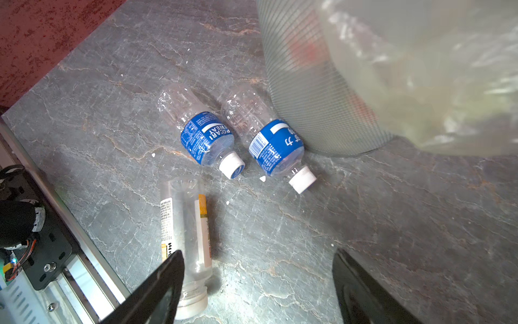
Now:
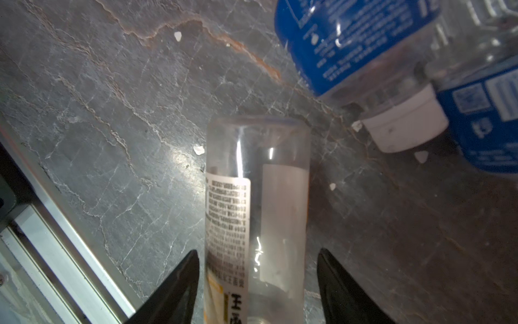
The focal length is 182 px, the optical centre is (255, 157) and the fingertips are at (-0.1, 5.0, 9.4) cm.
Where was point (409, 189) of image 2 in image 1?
[261, 195]
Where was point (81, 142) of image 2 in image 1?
[107, 212]
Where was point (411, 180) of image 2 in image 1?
[261, 190]
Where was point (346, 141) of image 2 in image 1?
[229, 180]
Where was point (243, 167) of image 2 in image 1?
[170, 195]
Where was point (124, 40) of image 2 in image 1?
[130, 162]
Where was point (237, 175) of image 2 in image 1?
[167, 198]
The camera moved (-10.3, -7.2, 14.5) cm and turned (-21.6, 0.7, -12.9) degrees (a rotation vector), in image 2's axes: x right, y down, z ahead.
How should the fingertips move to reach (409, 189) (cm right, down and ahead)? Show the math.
In image 1: (261, 195)
Lens distortion: small
Without the rotation = (261, 195) rotated by (21.6, -0.7, 12.9) degrees = (258, 126)
Parallax in x = 258 − 409 = -151 px
Pixels from centre = 258 − 255 = 3 px
Depth = (focal length × move right − pixels from centre × move ahead) / parallax = (182 × (-10.3) − 3 × 14.5) / (-151) = (-1874.6 − 43.5) / (-151) = -1918.1 / (-151) = 12.7 cm
Right of the camera = (x − centre x) × depth / focal length = (409 − 255) × 12.7 / 182 = 10.7 cm
Down from the camera = (y − centre y) × depth / focal length = (189 − 157) × 12.7 / 182 = 2.2 cm
From the fingertips = (right, down, depth) − fingertips = (10.7, 2.2, 12.7) − (-0.1, 5.0, 9.4) = (10.8, -2.8, 3.3) cm
Would the fingertips close on that exact spot? no
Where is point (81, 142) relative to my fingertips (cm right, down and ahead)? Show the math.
In image 1: (107, 212)
Lens distortion: small, but non-square pixels can throw off triangulation
Depth by eye ≈ 14.4 cm
Right of the camera = (x − centre x) × depth / focal length = (81 − 255) × 14.4 / 182 = -13.8 cm
Down from the camera = (y − centre y) × depth / focal length = (142 − 157) × 14.4 / 182 = -1.2 cm
From the fingertips = (right, down, depth) − fingertips = (-13.8, -1.2, 14.4) − (-0.1, 5.0, 9.4) = (-13.7, -6.2, 5.0) cm
Would the fingertips close on that exact spot? no
